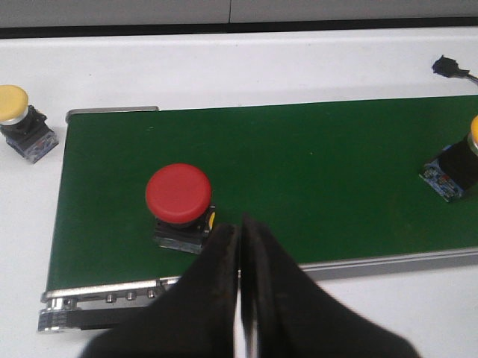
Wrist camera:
Question: One person says the yellow button located at (13,98) is left of the red button located at (178,189) in the camera view; another says right. Which word did the correct person use: left or right?
A) left
B) right
Answer: A

Question: If this picture were rotated 180 degrees, would the red button located at (178,189) end up to the left or right of the yellow button located at (13,98)?
A) right
B) left
Answer: B

